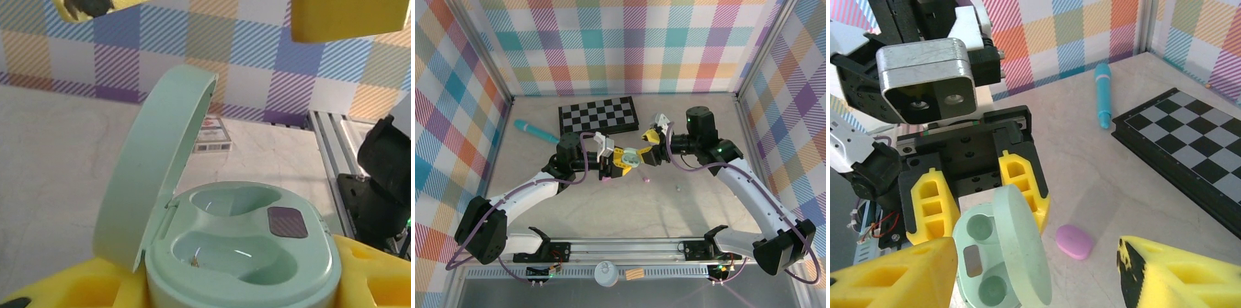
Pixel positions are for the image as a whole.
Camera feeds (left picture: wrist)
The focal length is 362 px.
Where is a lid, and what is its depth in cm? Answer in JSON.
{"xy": [149, 165], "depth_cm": 6.7}
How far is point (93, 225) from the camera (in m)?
0.41
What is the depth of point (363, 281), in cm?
7.1
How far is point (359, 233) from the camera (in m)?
0.46
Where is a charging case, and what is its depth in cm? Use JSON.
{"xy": [245, 270], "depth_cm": 7.5}
